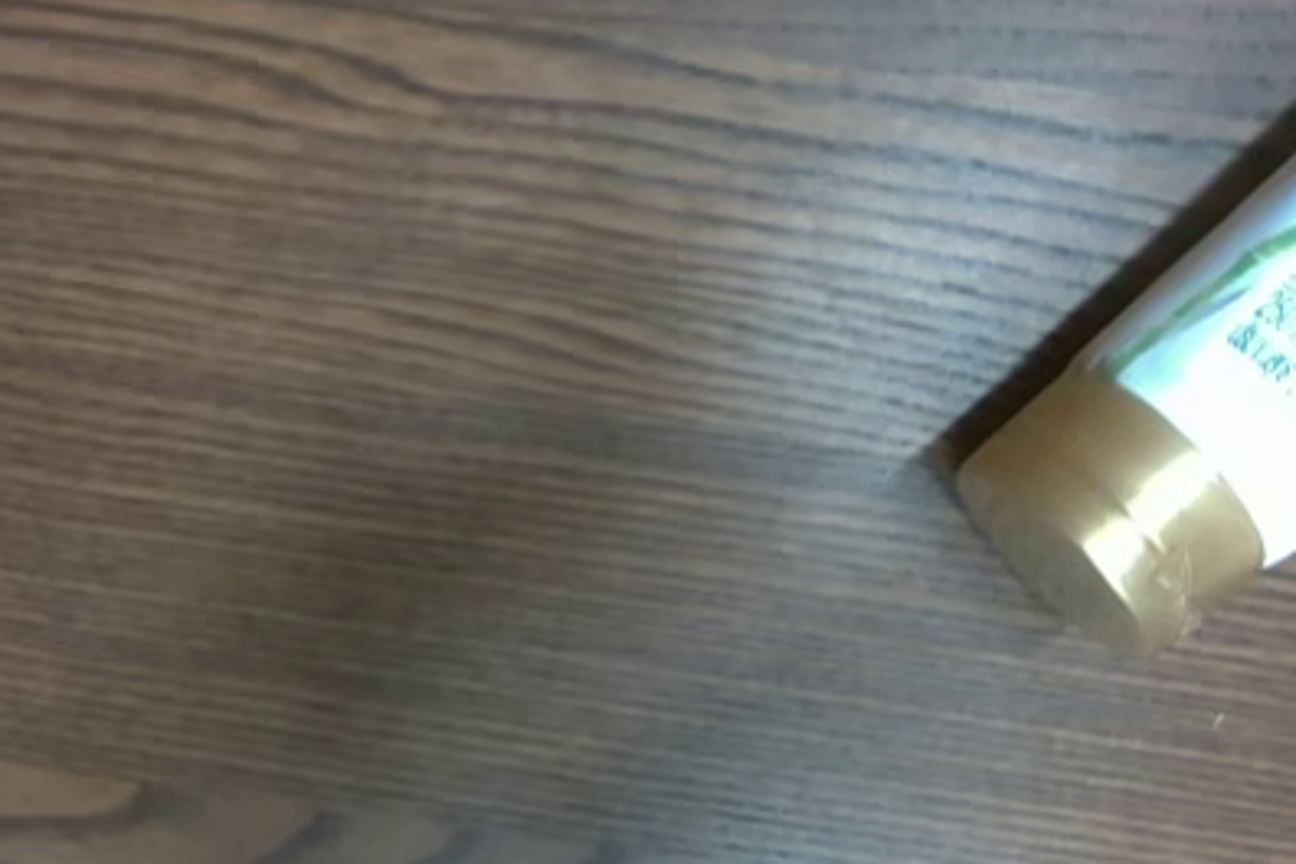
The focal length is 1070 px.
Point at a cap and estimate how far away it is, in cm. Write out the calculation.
Position in the image: (1111, 515)
Endpoints: (1021, 411), (1196, 615)
Apparent span = √((1196 − 1021)² + (615 − 411)²) = 269 px
True span ≈ 4.4 cm
Distance from the camera = focal length × true span / apparent span = 1070 × 4.4 / 269 = 17.5 cm
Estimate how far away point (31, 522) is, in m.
0.223
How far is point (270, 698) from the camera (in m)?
0.228
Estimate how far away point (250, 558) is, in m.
0.223
